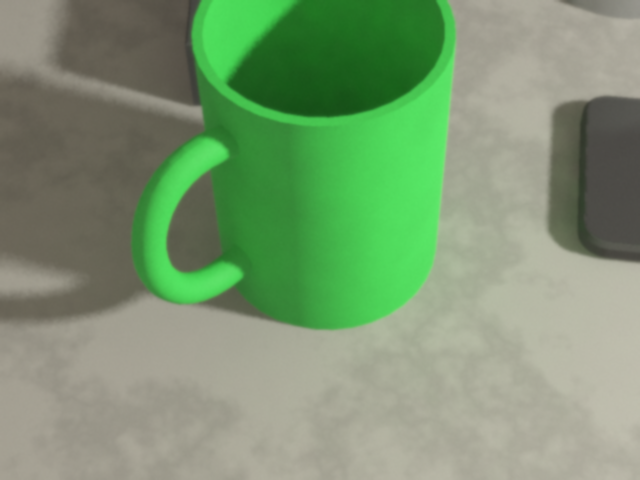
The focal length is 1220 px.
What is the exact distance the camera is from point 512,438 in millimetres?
374

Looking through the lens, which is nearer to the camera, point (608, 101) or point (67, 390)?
point (67, 390)

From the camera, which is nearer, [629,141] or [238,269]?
[238,269]

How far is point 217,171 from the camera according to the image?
36.5 cm

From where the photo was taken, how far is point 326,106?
0.42 m

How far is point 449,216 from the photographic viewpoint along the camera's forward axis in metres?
0.43

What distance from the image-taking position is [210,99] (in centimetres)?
33.8

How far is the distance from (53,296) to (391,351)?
11.5 centimetres

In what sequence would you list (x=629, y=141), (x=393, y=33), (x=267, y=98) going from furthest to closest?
1. (x=629, y=141)
2. (x=267, y=98)
3. (x=393, y=33)

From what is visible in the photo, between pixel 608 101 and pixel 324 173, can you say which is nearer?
pixel 324 173

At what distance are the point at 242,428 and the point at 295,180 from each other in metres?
0.09

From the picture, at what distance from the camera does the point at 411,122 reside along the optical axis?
0.33 meters

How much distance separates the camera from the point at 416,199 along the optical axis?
36.3 centimetres

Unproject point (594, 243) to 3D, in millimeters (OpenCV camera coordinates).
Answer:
(93, 1, 410)

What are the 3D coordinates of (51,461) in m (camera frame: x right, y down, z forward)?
(-0.082, 0.068, 0.373)

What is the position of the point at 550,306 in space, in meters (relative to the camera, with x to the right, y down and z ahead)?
(0.076, 0.022, 0.403)

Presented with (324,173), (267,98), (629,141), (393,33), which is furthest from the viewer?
(629,141)

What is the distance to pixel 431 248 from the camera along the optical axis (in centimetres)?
40.2

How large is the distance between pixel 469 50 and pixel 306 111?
0.09m

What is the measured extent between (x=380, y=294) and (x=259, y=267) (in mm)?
40

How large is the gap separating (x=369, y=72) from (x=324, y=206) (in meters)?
0.07

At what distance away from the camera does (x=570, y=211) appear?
427 mm
